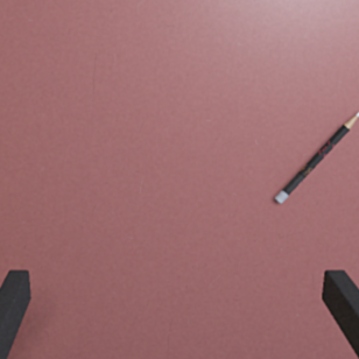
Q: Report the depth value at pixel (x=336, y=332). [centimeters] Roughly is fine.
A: 46
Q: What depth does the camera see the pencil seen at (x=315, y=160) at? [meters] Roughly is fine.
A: 0.40
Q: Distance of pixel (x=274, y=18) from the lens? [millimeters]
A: 373
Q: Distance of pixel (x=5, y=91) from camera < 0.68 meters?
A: Yes.
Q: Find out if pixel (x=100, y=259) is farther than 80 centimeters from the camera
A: No.
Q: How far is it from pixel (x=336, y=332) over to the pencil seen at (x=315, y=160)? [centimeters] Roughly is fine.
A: 17
